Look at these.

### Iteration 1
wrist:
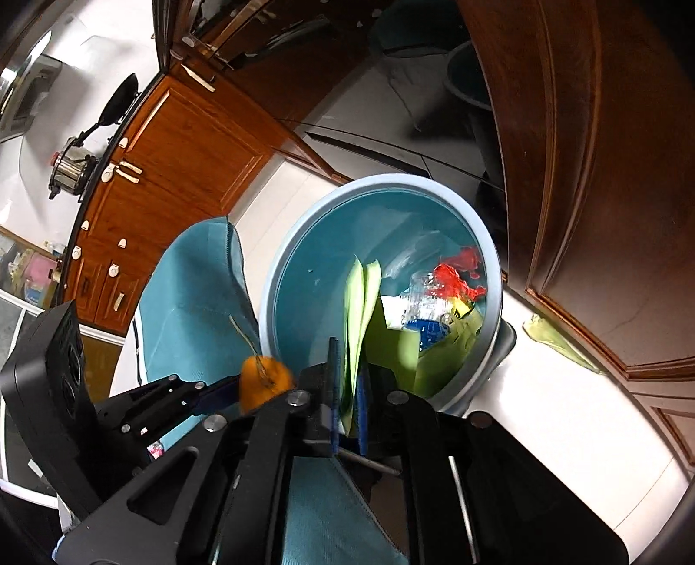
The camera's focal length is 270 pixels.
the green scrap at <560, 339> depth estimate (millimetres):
401

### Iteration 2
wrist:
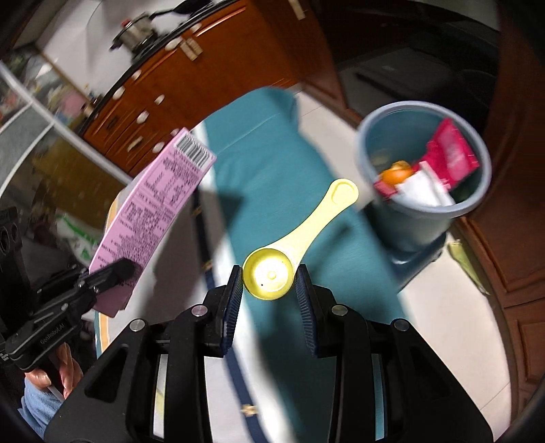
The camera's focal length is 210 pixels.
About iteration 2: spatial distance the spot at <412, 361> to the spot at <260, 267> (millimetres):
93
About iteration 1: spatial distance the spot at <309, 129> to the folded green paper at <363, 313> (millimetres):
517
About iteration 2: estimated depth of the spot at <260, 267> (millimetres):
119
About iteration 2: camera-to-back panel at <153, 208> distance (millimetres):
157
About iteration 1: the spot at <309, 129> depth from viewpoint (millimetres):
499
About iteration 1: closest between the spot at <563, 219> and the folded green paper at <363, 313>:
folded green paper at <363, 313>
